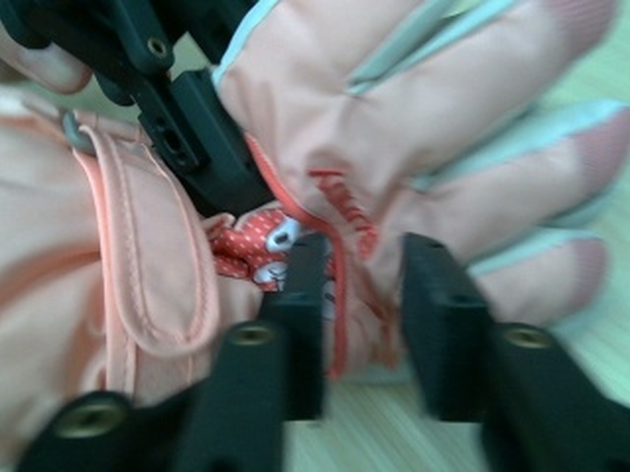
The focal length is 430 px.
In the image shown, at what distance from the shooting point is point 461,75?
8.7 cm

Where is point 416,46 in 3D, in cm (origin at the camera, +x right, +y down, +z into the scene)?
(2.1, -4.0, 8.8)

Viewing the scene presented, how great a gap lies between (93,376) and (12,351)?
0.014 m

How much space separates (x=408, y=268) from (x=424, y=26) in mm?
49

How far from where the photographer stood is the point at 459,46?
0.087 metres

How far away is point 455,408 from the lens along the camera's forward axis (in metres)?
0.075

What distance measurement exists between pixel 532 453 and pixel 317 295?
0.039 meters

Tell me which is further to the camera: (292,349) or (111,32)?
(111,32)

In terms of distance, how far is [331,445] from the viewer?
0.430ft

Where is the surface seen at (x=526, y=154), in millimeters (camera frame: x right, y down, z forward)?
(47, -18, 94)

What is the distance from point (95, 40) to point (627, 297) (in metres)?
0.180

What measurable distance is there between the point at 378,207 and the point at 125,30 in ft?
0.271

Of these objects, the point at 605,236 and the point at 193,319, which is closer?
the point at 193,319

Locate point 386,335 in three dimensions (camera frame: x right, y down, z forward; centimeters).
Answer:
(1.8, 2.5, 10.8)

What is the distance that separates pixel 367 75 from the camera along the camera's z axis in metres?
0.088

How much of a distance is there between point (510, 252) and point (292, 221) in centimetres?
5.3

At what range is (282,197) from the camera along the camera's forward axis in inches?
3.91

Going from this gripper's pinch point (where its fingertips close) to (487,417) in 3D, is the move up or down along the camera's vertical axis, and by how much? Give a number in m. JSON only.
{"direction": "down", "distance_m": 0.024}

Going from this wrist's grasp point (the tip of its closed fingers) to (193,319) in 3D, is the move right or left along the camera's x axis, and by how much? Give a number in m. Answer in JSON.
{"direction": "left", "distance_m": 0.035}

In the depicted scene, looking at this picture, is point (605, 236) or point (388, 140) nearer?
point (388, 140)

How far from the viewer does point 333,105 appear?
0.295 feet

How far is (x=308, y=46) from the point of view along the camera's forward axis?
0.091 metres

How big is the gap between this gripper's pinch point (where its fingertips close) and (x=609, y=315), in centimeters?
9.2

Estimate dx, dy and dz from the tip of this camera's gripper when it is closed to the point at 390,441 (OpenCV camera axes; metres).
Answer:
(0.012, 0.056, 0.017)

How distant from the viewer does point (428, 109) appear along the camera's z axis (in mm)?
89

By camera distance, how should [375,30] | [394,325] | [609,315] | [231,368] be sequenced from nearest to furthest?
[231,368] → [375,30] → [394,325] → [609,315]

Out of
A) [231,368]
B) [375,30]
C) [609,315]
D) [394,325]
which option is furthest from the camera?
[609,315]
